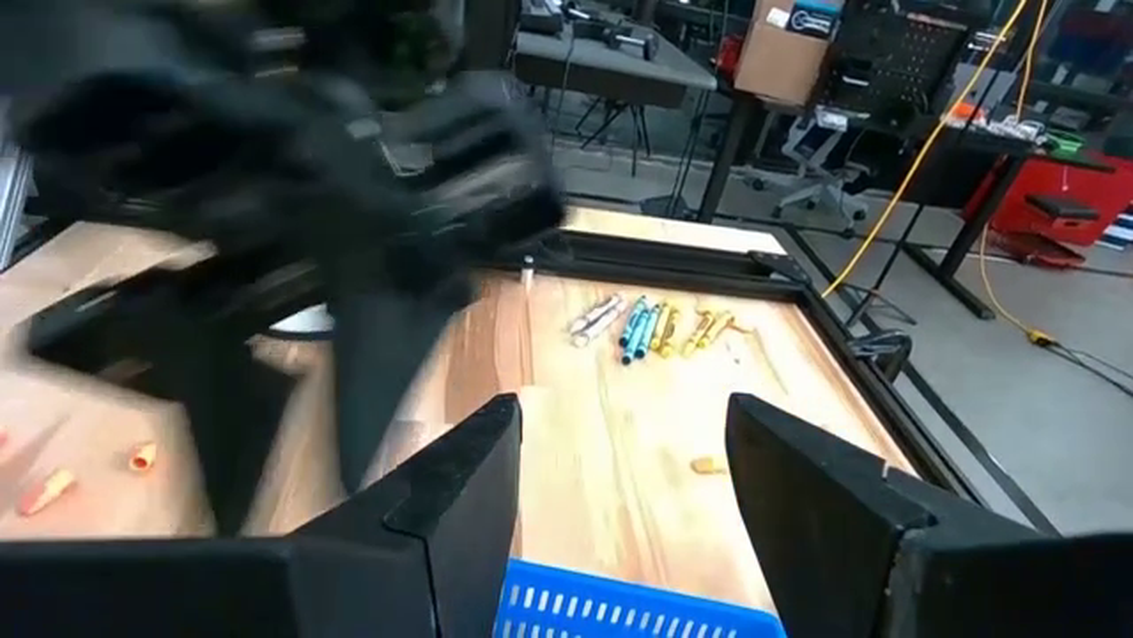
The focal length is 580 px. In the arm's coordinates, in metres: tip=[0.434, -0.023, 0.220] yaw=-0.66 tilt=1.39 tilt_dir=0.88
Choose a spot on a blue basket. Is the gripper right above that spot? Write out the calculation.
Blue basket: pixel (560, 603)
Where the gripper would land: below the picture
Offset right in the picture ≈ 0.017 m
Offset up in the picture ≈ 0.078 m
Picture right, in the arm's axes = (cos(yaw), sin(yaw)) = (cos(-0.66), sin(-0.66)) = (0.790, -0.613)
Picture up, in the arm's axes = (-sin(yaw), cos(yaw)) = (0.613, 0.790)
Move = offset right × picture right + offset up × picture up = 0.017 × (0.790, -0.613) + 0.078 × (0.613, 0.790) = (0.061, 0.051) m
New position = tip + move = (0.434, -0.023) + (0.061, 0.051) = (0.495, 0.028) m
Distance to move = √(0.061² + 0.051²) = 0.080 m
Lined up (within 0.02 m)? 0.080 ≥ 0.02, so no
